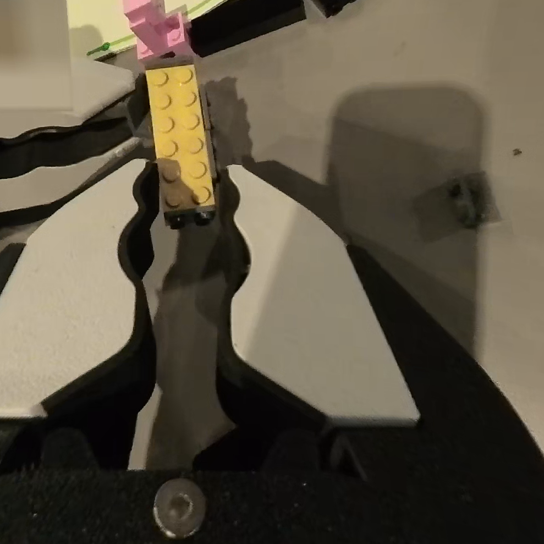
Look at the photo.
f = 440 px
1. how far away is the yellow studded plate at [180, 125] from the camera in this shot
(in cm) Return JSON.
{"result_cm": 13.0}
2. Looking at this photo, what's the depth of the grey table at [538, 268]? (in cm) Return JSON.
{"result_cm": 14.8}
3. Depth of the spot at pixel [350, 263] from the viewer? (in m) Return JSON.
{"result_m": 0.095}
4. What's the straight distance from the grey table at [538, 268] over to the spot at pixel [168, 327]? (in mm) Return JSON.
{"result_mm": 123}
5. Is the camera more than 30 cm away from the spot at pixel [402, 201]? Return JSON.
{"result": false}
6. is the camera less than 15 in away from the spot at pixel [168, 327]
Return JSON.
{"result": true}
